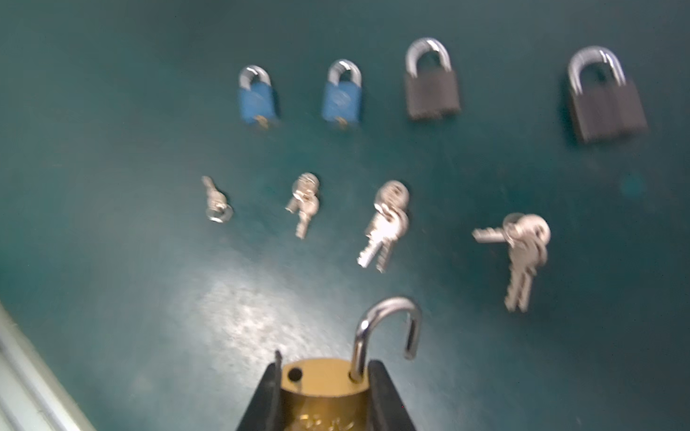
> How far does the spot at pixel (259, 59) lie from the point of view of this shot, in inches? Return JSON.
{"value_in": 9.9}
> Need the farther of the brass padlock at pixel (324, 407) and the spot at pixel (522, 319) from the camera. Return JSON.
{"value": "spot at pixel (522, 319)"}
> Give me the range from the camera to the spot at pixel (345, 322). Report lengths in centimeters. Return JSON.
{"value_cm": 21.4}
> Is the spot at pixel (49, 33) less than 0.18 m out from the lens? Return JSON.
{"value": false}
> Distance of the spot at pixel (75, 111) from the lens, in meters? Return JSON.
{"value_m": 0.290}
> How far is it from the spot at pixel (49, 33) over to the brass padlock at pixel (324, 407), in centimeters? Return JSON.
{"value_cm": 45.1}
